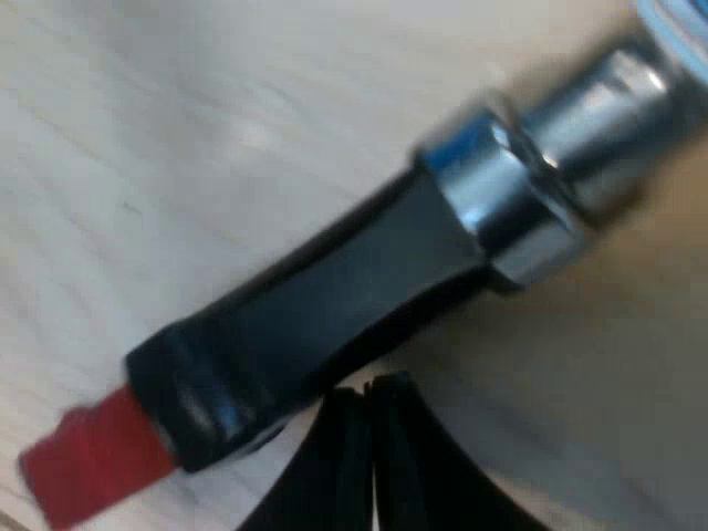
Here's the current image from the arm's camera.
Next: the surface at [60, 341] or the surface at [607, 351], which is closer to the camera?
Answer: The surface at [607, 351]
Next: the surface at [83, 212] or the surface at [204, 30], which is closer to the camera?
Answer: The surface at [204, 30]
Depth of the surface at [142, 425] from the viewer?
Answer: 12.0 cm
In this picture, how far from the camera is the surface at [554, 298]?
Answer: 11.0 cm
How far back from the lens is the surface at [412, 122]?
Answer: 11.2 cm
In the actual world, the surface at [607, 351] is how far from the surface at [60, 341]?
Answer: 12.8 cm
Find the distance between the surface at [554, 298] and the surface at [83, 212].
Answer: 10.3 cm
